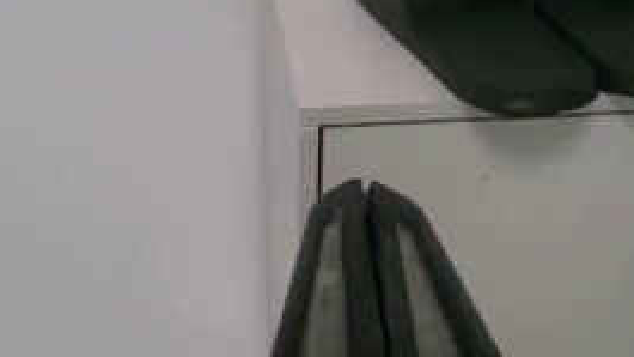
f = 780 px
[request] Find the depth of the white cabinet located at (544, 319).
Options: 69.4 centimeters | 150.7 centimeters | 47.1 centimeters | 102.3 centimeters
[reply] 47.1 centimeters
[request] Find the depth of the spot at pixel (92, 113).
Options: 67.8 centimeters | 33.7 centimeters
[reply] 67.8 centimeters
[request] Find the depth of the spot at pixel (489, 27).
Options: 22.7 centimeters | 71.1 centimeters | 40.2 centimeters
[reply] 40.2 centimeters
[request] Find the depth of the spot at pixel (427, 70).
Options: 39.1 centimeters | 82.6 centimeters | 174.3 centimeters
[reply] 39.1 centimeters
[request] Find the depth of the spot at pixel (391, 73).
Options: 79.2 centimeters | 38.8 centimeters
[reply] 38.8 centimeters
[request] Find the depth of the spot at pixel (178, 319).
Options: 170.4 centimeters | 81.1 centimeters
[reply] 81.1 centimeters
